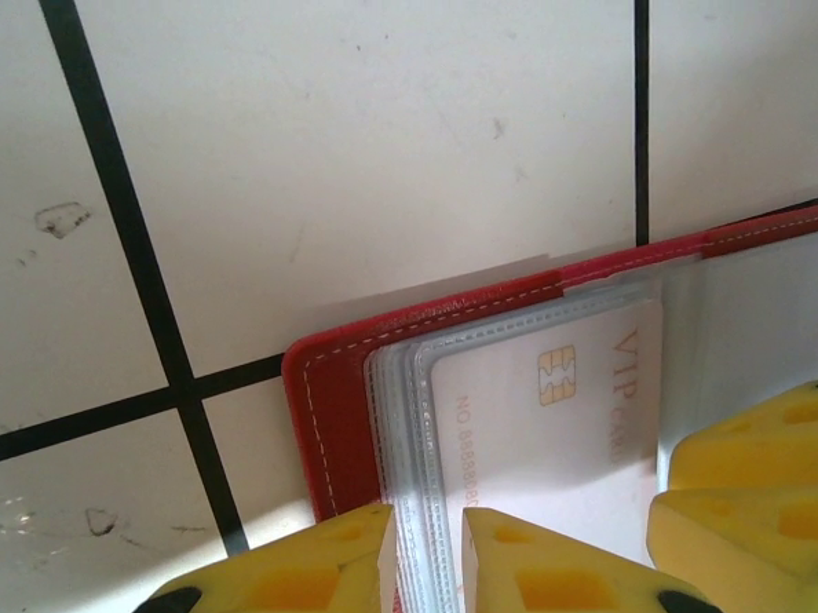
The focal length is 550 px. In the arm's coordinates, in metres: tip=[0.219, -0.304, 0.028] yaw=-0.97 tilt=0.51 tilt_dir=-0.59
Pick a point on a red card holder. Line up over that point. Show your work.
Red card holder: at (324, 378)
Where the gripper would land: (405, 503)
Offset right in the image ~ -0.013 m
Offset up in the image ~ 0.026 m
Image right, in the arm's axes = (cos(yaw), sin(yaw)) = (cos(-0.97), sin(-0.97)) = (0.565, -0.825)
Image up, in the arm's axes = (-sin(yaw), cos(yaw)) = (0.825, 0.565)
Move = offset right * image right + offset up * image up = -0.013 * (0.565, -0.825) + 0.026 * (0.825, 0.565) = (0.014, 0.025) m
Goal = tip + move = (0.219, -0.304) + (0.014, 0.025) = (0.233, -0.279) m
Distance to move = sqrt(0.014**2 + 0.025**2) = 0.029 m
Lined up to begin with (within 0.02 m)? 0.029 >= 0.02, so no
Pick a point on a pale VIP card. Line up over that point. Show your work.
Pale VIP card: at (548, 413)
Where the gripper would land: (405, 503)
Offset right in the image ~ 0.032 m
Offset up in the image ~ 0.012 m
Image right, in the arm's axes = (cos(yaw), sin(yaw)) = (cos(-0.97), sin(-0.97)) = (0.565, -0.825)
Image up, in the arm's axes = (-sin(yaw), cos(yaw)) = (0.825, 0.565)
Move = offset right * image right + offset up * image up = 0.032 * (0.565, -0.825) + 0.012 * (0.825, 0.565) = (0.028, -0.020) m
Goal = tip + move = (0.219, -0.304) + (0.028, -0.020) = (0.247, -0.324) m
Distance to move = sqrt(0.028**2 + (-0.020)**2) = 0.034 m
Lined up to begin with (within 0.02 m)? 0.034 >= 0.02, so no
